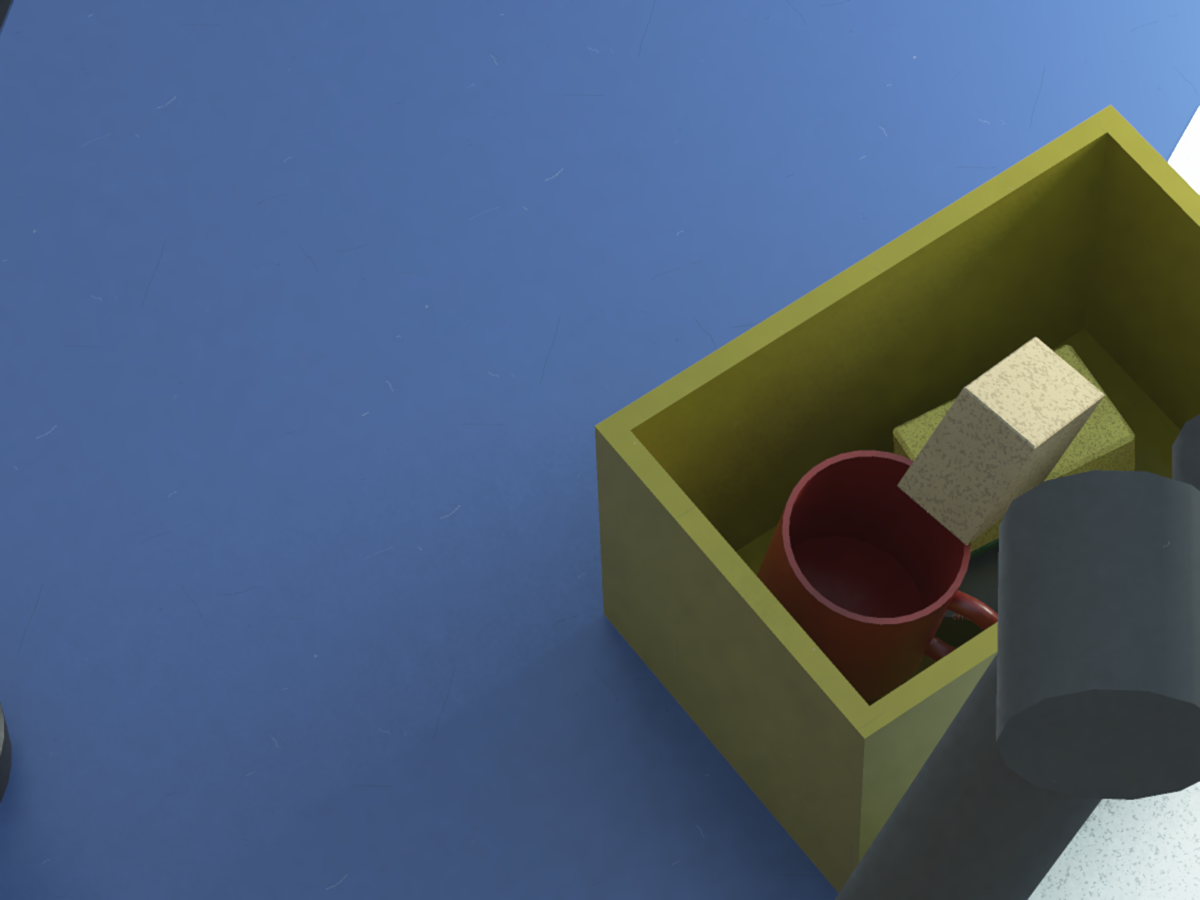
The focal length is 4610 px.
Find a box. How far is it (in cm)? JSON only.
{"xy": [1000, 439], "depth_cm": 205.9}
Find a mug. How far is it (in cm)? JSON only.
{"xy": [868, 570], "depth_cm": 219.0}
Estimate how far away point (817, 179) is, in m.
2.362
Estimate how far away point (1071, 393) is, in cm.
209.4
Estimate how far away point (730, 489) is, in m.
2.189
